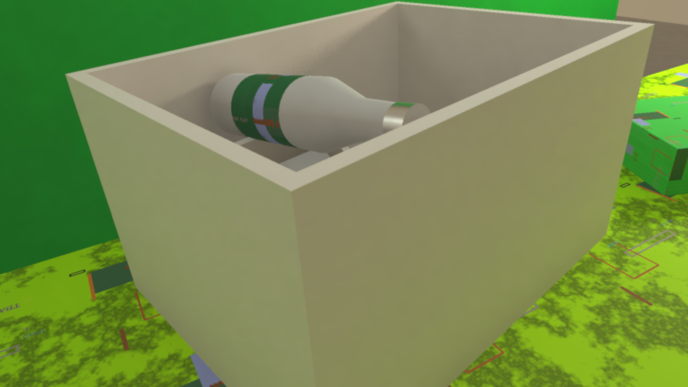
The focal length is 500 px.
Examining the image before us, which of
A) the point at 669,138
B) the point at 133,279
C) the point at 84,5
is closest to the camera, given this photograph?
the point at 133,279

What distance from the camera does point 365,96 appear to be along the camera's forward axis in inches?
24.99

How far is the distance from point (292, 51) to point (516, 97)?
29.1cm

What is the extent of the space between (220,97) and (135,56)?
39.5 centimetres

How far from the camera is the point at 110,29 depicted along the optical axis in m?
0.742

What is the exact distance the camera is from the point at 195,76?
1.541 ft

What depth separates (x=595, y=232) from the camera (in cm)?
51.4

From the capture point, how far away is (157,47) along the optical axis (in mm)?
784

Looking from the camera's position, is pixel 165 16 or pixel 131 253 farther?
pixel 165 16

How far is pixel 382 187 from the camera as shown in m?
0.249

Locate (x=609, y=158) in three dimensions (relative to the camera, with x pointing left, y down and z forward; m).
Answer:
(-0.248, -0.033, 0.470)

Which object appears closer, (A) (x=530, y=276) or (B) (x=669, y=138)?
(A) (x=530, y=276)

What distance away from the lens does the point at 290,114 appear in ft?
1.252

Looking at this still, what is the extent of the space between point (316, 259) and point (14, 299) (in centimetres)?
42.9

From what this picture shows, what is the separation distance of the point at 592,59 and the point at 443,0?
709 millimetres

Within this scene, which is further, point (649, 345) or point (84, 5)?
point (84, 5)

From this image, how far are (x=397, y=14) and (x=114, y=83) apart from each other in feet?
1.166

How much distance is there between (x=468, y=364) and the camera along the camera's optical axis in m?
0.396

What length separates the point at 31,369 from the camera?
42.3cm

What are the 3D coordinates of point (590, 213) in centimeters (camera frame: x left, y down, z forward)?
(-23.8, 1.9, 48.4)

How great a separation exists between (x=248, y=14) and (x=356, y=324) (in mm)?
693

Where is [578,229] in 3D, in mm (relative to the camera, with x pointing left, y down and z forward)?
(-222, 34, 475)

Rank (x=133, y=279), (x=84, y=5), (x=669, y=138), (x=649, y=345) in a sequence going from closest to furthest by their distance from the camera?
(x=649, y=345)
(x=133, y=279)
(x=669, y=138)
(x=84, y=5)
